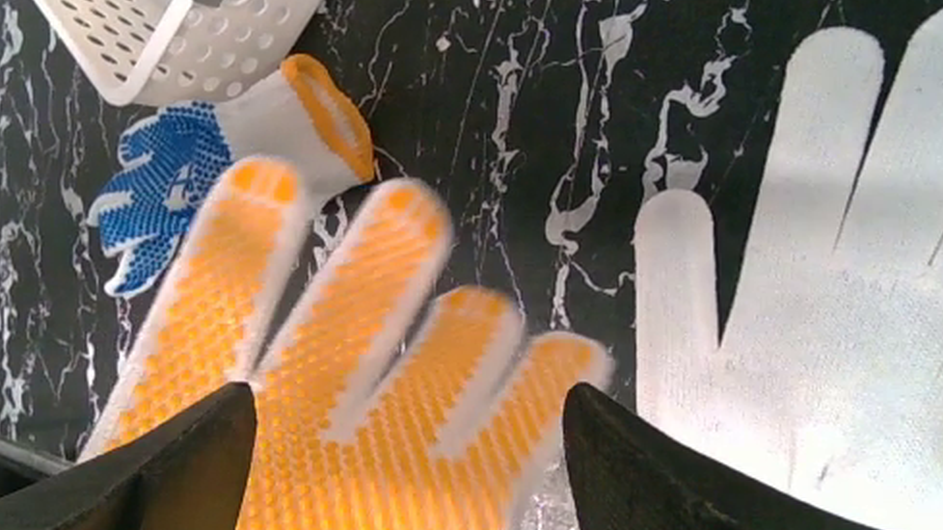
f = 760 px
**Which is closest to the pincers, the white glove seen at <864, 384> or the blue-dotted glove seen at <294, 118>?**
the white glove

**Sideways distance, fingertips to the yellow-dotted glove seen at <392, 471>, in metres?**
left 0.004 metres

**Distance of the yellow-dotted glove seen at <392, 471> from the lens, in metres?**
~0.167 metres

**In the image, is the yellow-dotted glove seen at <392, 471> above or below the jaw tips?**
below

